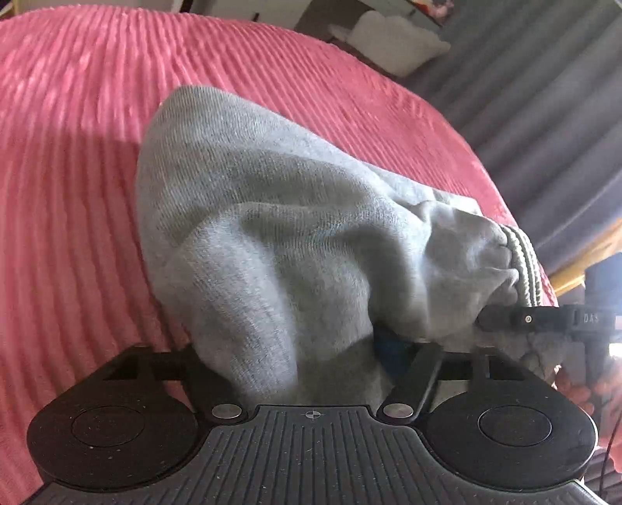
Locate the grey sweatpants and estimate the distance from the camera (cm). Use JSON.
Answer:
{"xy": [273, 240], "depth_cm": 10.1}

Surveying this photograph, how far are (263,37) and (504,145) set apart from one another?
47.70 inches

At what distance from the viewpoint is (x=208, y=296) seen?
0.08 meters

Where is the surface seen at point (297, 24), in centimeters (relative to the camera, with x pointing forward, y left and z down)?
(105.9, 7.3, -111.4)

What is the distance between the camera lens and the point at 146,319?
11.5 centimetres

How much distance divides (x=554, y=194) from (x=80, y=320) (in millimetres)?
1398

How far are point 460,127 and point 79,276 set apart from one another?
1563mm

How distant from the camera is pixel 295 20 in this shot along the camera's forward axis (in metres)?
1.01

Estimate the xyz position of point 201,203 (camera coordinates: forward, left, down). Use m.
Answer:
(0.104, 0.042, -0.021)

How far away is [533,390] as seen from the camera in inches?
2.25

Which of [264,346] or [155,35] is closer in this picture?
[264,346]

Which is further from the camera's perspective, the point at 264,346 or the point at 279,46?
the point at 279,46

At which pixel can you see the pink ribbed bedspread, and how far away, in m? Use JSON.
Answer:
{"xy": [77, 155], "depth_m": 0.126}

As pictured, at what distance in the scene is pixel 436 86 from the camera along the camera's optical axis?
4.259ft

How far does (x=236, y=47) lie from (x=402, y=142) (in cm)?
25.8

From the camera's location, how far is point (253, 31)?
32.7 centimetres

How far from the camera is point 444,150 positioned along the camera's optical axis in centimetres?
45.3

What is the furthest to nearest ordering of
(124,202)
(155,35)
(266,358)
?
(155,35)
(124,202)
(266,358)

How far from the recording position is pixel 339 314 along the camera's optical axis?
0.11 meters
